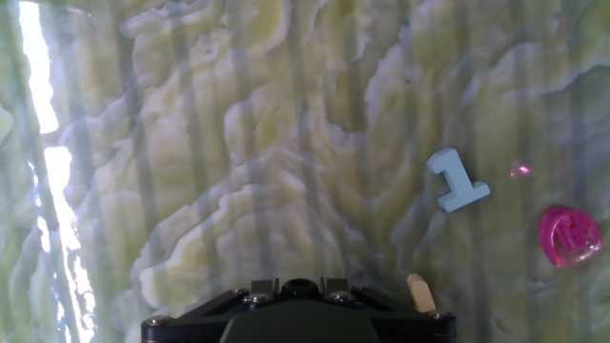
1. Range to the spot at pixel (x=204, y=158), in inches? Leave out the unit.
12.4
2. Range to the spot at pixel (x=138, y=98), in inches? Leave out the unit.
12.2
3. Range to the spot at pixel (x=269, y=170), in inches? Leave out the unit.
12.5
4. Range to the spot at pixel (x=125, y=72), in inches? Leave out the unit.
12.1
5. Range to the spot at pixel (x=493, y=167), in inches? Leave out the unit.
12.6
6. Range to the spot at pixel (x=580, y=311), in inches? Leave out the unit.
13.2
